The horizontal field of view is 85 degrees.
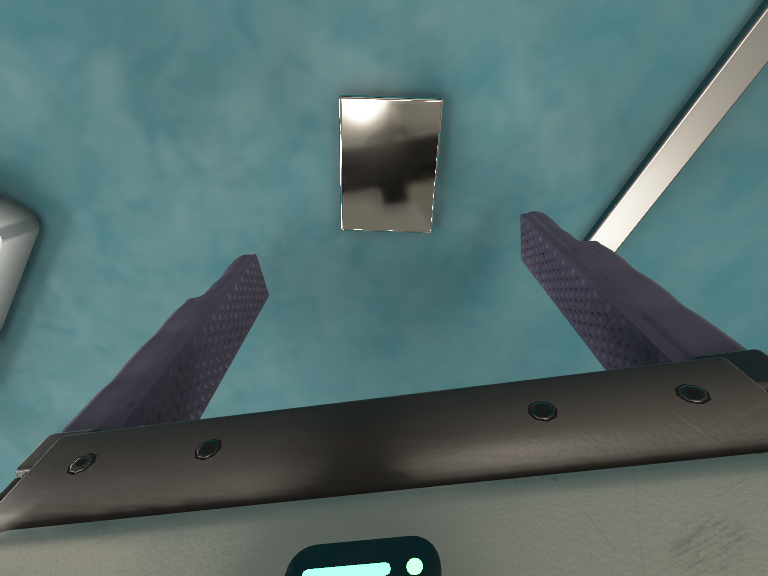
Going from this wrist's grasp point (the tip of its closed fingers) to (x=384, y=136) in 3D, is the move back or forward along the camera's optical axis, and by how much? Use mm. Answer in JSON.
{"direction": "forward", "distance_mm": 37}

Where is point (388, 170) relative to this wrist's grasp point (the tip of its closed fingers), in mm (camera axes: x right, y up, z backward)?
(0, 56, -45)

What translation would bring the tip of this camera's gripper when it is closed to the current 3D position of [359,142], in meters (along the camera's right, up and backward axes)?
(-0.017, 0.070, -0.039)

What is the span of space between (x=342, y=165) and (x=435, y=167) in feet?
0.18

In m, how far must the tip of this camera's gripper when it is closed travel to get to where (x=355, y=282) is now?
0.09

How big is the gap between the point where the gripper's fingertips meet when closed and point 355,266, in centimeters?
8.7

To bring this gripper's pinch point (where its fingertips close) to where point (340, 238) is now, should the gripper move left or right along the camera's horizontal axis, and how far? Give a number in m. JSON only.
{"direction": "left", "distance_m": 0.032}

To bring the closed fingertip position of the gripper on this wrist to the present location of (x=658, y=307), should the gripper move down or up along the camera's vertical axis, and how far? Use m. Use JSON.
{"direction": "down", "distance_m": 0.021}

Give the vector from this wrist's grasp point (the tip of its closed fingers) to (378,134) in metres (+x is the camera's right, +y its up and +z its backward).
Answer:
(-0.006, 0.074, -0.037)

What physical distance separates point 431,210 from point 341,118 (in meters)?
0.08

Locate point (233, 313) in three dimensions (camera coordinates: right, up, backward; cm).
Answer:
(-6.2, -1.0, -17.1)

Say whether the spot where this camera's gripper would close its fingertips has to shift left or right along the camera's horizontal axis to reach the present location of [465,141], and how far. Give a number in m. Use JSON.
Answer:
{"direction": "right", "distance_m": 0.047}

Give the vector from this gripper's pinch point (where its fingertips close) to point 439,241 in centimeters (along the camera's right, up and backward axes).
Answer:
(3.5, 1.6, -7.5)

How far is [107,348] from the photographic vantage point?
324 millimetres

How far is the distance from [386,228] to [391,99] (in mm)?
76

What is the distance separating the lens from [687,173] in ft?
0.86

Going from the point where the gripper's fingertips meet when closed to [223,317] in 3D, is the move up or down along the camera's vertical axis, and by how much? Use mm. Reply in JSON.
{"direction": "down", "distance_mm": 27}

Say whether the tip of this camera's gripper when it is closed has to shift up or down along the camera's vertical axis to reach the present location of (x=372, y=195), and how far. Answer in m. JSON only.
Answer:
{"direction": "up", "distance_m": 0.042}

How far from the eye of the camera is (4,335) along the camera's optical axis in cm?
32.0

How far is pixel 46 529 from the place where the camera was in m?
0.07
